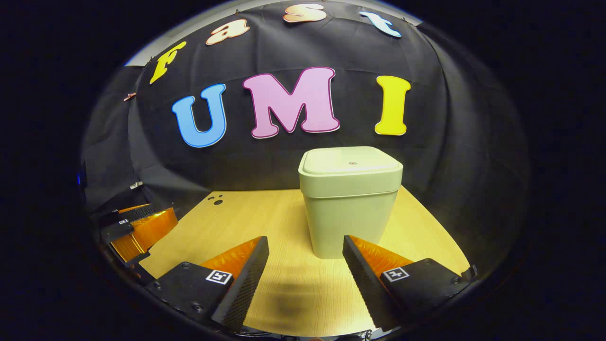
depth at the point at <200, 144>: 0.594 meters
the point at <330, 197> camera range: 0.249 meters
the point at <289, 61> distance from lens: 0.409 meters
nearer item, the point at <273, 164> vs the point at <228, 246>: The point at <228, 246>
the point at <186, 103> z-depth: 0.461 meters
depth reading for the point at <222, 211>: 0.655 meters
